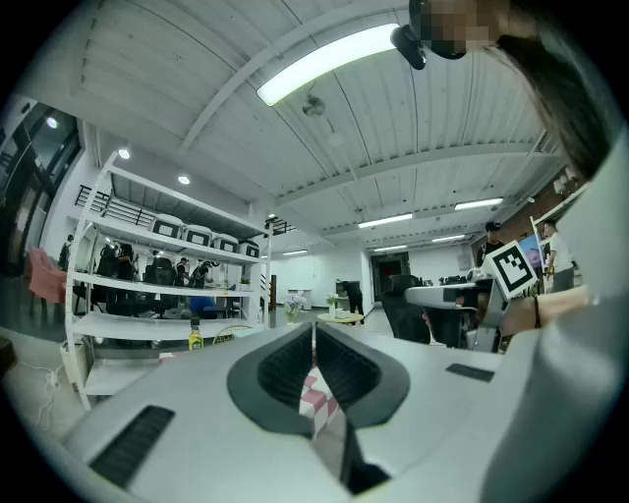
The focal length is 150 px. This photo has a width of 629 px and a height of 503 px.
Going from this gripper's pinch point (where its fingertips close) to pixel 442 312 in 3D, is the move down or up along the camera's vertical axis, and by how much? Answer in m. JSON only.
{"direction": "down", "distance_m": 0.029}

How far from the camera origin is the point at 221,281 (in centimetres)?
400.5

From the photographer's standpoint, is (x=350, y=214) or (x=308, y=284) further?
(x=308, y=284)

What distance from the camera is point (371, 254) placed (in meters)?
5.46

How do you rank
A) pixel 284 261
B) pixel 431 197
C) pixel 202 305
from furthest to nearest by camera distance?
pixel 284 261 > pixel 431 197 > pixel 202 305

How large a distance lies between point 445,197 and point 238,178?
436.7 cm

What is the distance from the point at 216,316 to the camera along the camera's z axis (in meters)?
2.05

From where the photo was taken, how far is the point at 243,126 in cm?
138.9

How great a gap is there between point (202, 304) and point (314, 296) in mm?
3583

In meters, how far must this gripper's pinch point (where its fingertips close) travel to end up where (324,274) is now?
5.04

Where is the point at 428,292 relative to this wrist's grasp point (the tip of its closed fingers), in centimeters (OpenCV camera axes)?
(14.6, 0.2, 5.7)

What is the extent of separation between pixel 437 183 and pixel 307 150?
257.5cm

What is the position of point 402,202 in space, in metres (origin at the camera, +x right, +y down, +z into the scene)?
(2.053, -1.119, 3.046)

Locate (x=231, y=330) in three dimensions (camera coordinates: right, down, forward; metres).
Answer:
(-0.829, 0.804, 1.282)

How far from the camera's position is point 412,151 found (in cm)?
173.0

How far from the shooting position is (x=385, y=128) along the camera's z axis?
4.739ft

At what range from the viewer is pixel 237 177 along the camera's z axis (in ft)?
7.13

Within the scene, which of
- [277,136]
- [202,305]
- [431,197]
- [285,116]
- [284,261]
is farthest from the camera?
[284,261]

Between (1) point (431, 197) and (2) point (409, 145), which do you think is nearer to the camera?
(2) point (409, 145)

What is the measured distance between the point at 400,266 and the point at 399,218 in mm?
2814

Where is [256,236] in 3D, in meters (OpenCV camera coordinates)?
(-0.857, -0.222, 2.120)

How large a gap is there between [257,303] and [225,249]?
37.99 inches

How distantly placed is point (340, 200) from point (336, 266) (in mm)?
2496

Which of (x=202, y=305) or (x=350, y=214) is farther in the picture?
(x=350, y=214)

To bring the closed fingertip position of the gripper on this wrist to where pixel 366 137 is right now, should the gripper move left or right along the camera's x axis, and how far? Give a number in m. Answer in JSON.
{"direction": "right", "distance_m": 0.684}

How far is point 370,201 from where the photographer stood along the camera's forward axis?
10.122 feet

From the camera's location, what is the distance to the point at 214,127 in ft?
4.29
